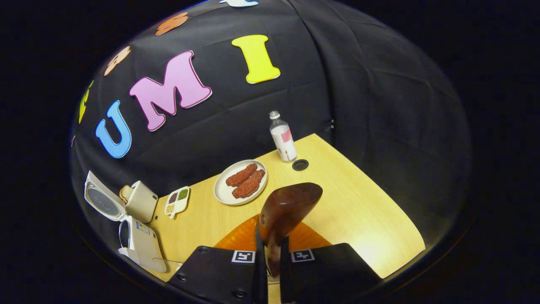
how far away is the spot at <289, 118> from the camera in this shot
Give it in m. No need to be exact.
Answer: 0.66 metres
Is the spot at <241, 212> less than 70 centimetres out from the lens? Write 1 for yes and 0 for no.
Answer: 1
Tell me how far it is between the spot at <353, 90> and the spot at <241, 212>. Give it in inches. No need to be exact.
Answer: 30 inches
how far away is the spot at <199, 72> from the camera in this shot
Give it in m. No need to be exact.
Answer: 0.40 metres
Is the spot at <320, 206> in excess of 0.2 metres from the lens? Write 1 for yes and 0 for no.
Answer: 1
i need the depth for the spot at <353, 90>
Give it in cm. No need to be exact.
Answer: 50 centimetres
